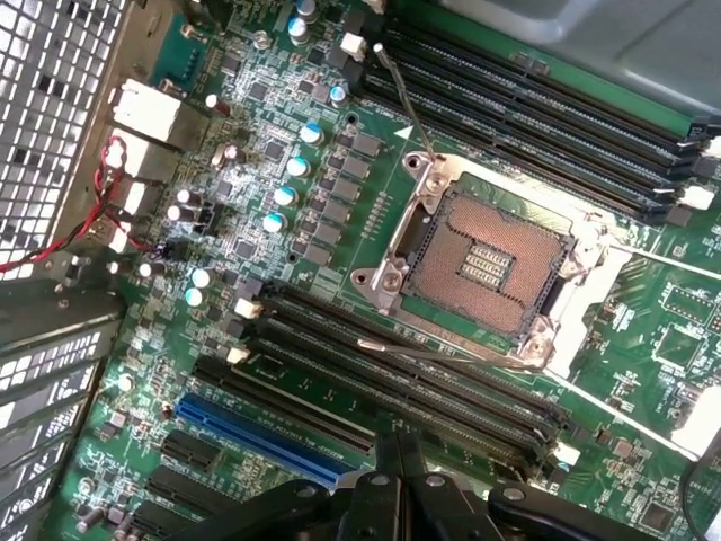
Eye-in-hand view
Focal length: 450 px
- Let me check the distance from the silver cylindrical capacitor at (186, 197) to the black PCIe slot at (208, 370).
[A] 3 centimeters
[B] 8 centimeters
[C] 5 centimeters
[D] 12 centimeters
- [B] 8 centimeters
